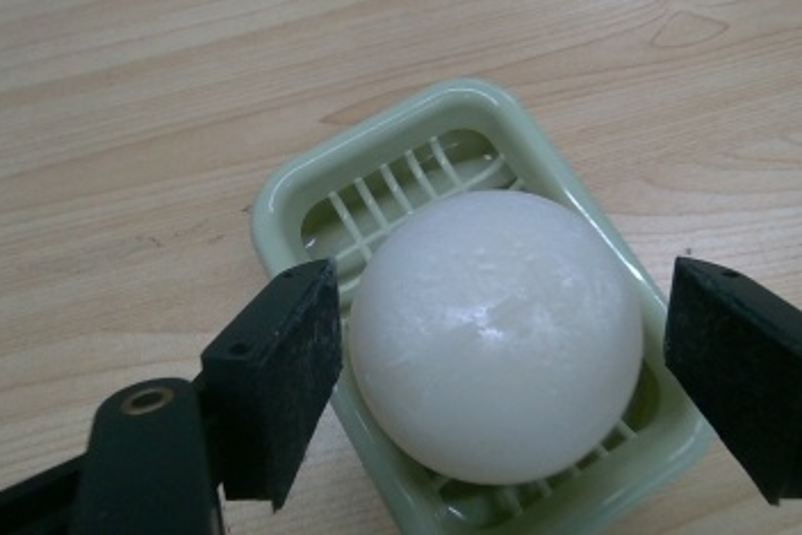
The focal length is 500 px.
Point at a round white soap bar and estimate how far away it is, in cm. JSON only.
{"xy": [495, 315], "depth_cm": 10.1}
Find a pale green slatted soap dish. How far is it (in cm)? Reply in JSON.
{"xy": [454, 142], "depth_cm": 14.9}
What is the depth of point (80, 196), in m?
0.171
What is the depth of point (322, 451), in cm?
14.7
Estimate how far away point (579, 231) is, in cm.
10.7
